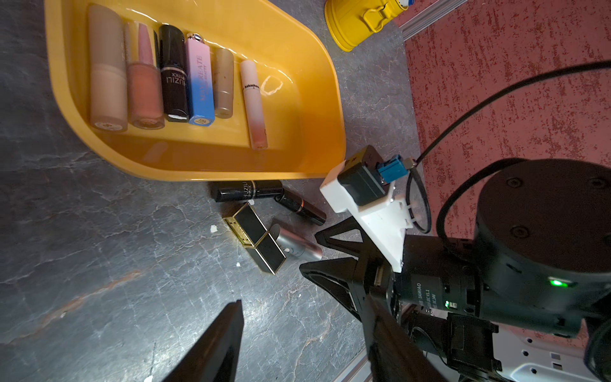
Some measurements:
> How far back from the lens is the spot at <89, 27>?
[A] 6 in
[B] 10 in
A
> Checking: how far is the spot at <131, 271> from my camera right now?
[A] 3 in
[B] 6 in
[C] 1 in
B
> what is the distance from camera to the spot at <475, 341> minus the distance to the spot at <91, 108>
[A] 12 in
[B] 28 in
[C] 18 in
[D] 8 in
D
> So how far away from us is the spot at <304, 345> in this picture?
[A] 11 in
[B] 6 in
A
